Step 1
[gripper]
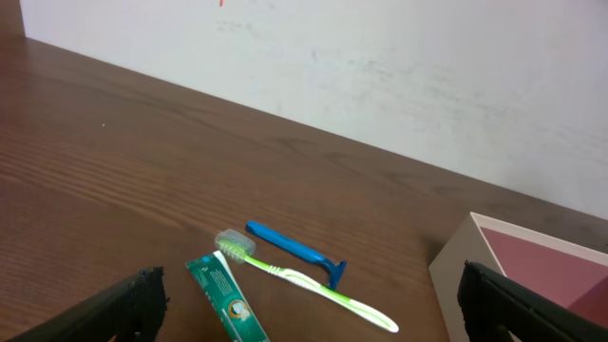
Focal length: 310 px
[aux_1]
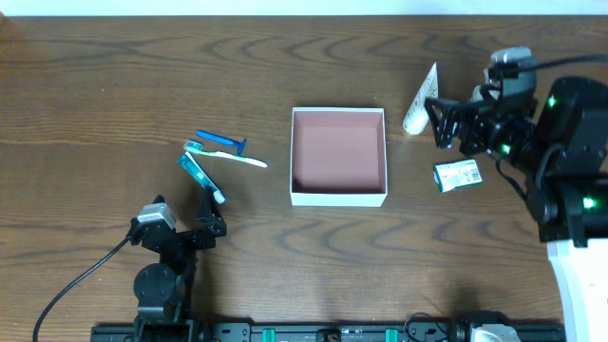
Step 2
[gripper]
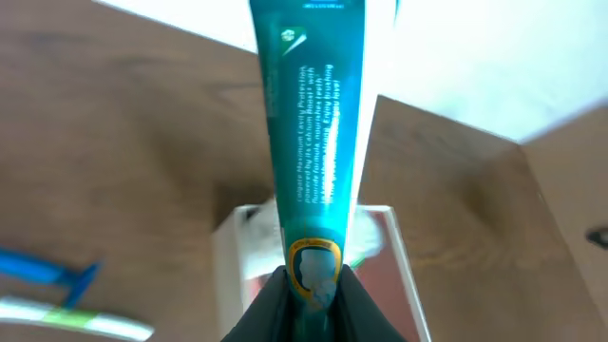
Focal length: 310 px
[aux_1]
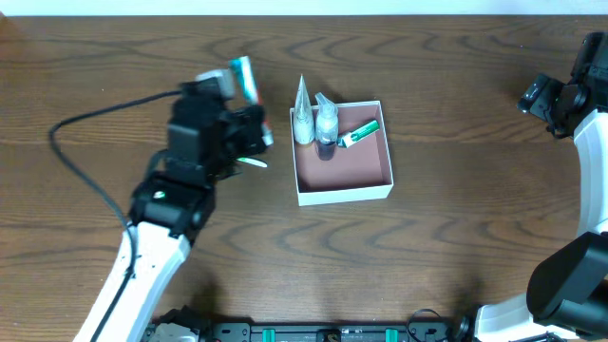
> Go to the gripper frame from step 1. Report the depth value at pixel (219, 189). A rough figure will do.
about 0.38 m
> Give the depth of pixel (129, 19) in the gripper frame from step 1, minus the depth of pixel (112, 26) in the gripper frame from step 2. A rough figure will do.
0.15 m
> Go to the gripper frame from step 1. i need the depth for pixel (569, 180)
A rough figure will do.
about 0.63 m
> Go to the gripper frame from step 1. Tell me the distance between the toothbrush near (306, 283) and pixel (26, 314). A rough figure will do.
about 0.21 m
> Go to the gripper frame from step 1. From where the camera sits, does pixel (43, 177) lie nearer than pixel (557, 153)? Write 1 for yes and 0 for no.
1
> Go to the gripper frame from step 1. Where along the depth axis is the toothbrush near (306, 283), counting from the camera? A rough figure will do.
about 0.29 m
